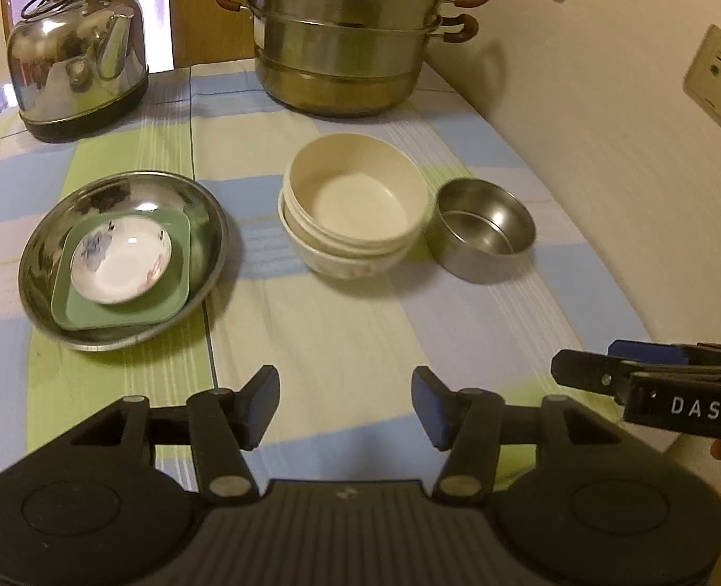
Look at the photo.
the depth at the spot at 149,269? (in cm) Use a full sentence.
The spot at 149,269 lies at roughly 32 centimetres from the camera.
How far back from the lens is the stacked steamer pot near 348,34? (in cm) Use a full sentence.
From the lens, the stacked steamer pot near 348,34 is about 40 centimetres away.
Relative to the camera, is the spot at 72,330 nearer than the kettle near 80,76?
yes
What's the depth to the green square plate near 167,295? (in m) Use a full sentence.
From the viewpoint of this photo, the green square plate near 167,295 is 0.31 metres away.
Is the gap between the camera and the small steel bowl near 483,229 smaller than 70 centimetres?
yes
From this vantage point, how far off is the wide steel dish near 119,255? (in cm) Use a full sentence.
Measured from the camera, the wide steel dish near 119,255 is 33 centimetres away.
